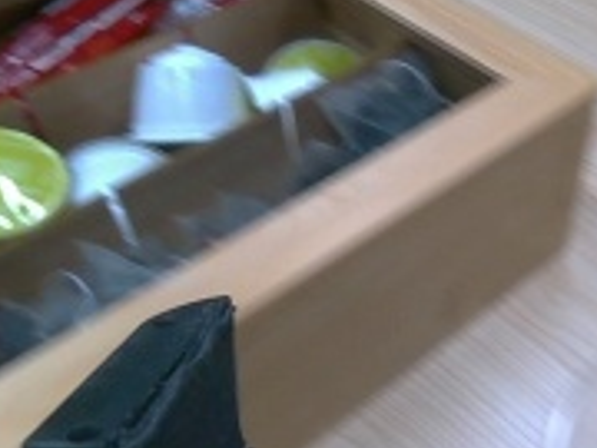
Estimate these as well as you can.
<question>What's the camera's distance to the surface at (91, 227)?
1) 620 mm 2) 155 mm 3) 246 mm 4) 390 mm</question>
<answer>3</answer>
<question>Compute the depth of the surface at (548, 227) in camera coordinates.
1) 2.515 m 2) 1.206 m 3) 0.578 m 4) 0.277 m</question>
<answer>4</answer>
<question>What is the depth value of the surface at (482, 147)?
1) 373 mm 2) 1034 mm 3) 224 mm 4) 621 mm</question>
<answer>3</answer>
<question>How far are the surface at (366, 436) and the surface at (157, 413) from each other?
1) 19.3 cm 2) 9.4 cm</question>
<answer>1</answer>
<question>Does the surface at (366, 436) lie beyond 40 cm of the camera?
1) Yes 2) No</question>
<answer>2</answer>
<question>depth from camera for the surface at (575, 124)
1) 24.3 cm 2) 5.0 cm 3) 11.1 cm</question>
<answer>1</answer>
